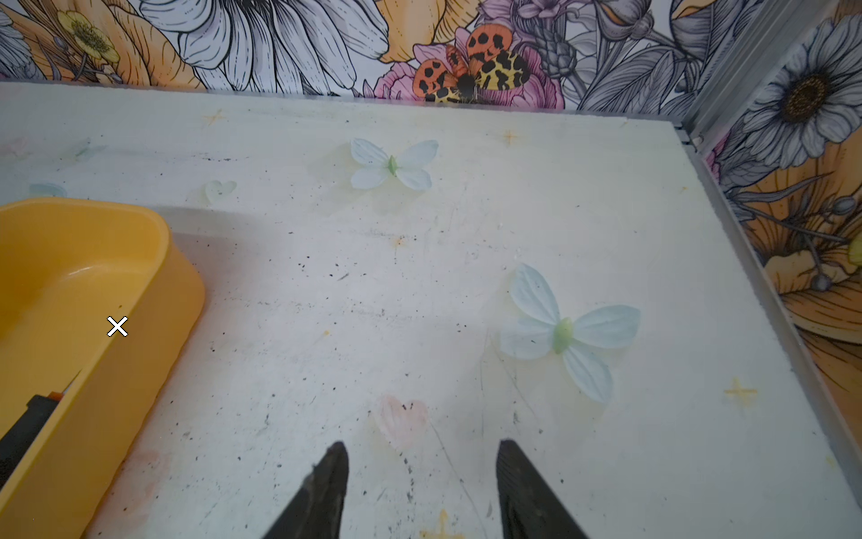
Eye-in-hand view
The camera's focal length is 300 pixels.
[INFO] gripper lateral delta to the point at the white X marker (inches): left 7
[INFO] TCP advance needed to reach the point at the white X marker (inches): 3
